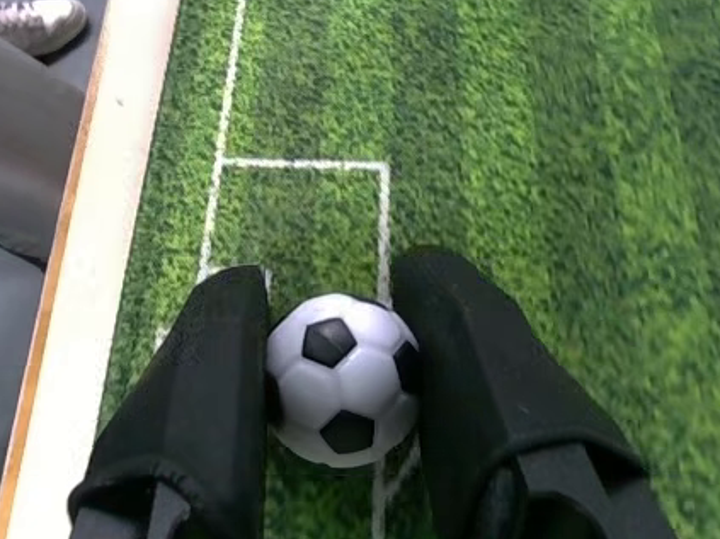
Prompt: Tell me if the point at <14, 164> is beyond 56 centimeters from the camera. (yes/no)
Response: no

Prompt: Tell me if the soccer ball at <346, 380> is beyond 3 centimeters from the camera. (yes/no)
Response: yes

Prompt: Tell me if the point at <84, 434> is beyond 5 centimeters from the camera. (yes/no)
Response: yes

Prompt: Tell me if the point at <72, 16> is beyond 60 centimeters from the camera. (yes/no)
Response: yes

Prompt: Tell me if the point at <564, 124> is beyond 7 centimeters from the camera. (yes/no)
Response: yes

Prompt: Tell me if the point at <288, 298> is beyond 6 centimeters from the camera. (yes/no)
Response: yes

